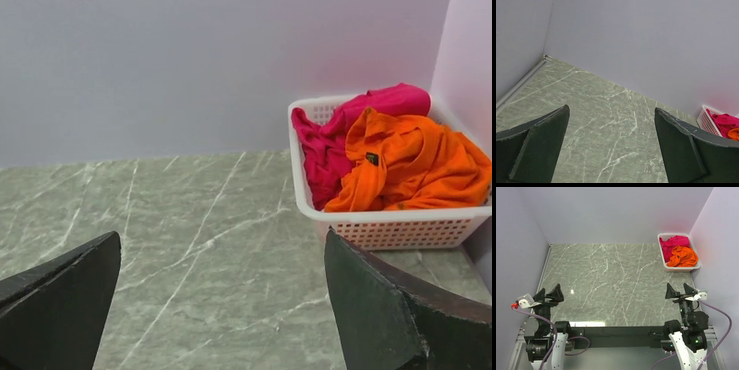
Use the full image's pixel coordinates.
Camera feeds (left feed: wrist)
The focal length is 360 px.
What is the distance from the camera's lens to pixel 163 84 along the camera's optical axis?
2.349 ft

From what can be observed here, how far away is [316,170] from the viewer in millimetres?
566

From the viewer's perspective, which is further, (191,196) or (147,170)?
(147,170)

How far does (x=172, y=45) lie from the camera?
0.671 m

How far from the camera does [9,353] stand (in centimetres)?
7.4

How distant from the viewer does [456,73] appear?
598 mm

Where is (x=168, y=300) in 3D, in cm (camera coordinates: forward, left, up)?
(49.8, 10.8, -16.1)

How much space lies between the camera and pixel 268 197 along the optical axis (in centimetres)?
65.7

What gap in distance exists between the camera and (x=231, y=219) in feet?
2.027

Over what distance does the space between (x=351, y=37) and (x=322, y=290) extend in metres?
0.438

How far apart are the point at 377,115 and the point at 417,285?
45.7cm

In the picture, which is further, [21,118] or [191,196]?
[21,118]

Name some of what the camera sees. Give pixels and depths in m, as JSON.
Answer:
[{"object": "basket", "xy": [392, 225], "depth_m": 0.465}]

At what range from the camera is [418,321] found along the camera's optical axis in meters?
0.073

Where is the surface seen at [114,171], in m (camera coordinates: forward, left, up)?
(0.780, 0.285, 0.029)

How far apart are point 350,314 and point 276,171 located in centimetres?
60.6

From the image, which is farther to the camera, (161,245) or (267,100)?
(267,100)

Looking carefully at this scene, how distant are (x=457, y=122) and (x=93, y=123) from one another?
69.5cm
